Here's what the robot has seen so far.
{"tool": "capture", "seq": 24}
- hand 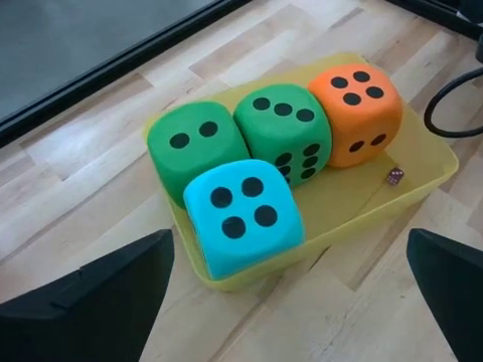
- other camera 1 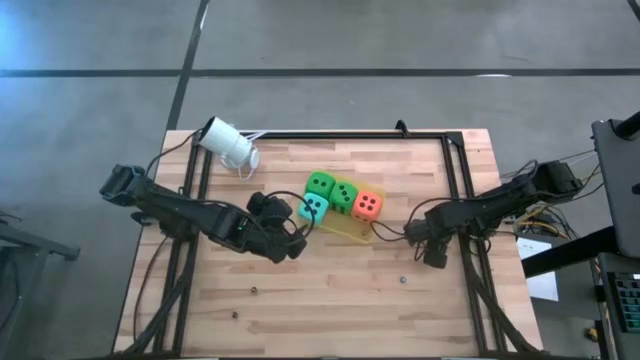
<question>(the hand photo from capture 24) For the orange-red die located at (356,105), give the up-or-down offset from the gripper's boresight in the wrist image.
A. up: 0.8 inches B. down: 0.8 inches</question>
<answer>A</answer>
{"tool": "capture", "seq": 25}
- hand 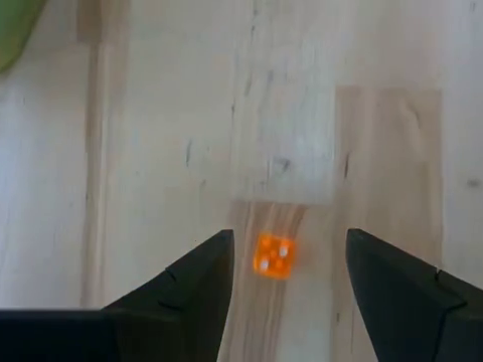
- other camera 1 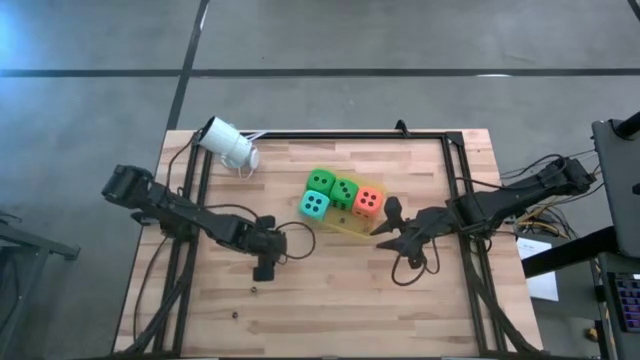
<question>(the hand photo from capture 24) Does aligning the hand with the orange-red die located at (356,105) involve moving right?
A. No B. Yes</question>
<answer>B</answer>
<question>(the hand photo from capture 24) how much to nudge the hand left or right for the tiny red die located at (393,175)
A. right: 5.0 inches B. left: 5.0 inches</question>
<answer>A</answer>
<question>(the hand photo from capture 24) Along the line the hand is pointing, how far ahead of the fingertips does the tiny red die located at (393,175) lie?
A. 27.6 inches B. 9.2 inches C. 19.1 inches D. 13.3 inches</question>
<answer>B</answer>
